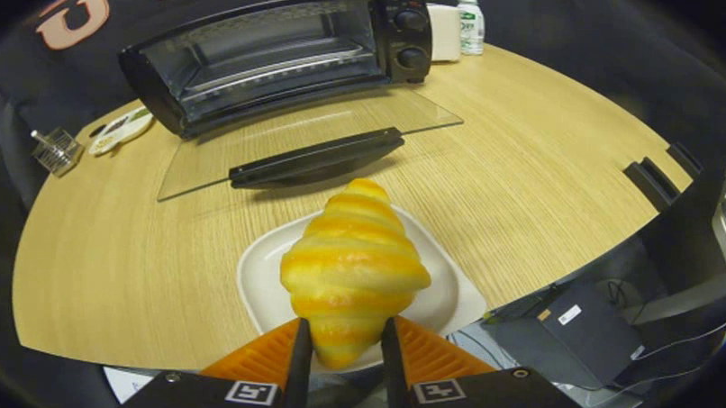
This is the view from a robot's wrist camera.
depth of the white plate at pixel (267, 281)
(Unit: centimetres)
Roughly 20.8 cm from the viewpoint.
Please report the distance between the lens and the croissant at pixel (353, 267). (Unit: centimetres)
Looks like 12.2 cm.
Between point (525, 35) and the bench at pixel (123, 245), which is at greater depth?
Point (525, 35) is the more distant one.
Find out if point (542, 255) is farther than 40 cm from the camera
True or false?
False.
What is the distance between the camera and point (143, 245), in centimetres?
That's 24.3 cm.
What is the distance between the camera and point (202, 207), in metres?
It's roughly 0.264 m from the lens.
